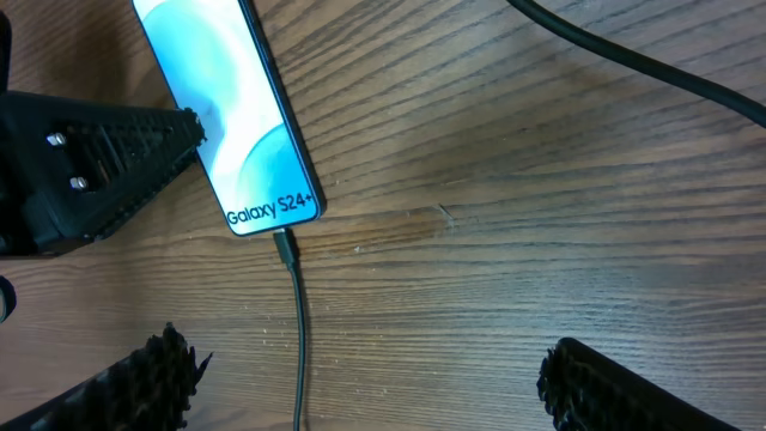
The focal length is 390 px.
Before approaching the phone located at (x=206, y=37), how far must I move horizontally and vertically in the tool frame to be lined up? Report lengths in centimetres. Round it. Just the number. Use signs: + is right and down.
[-10, -7]

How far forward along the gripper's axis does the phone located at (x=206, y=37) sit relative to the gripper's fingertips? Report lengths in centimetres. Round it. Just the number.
16

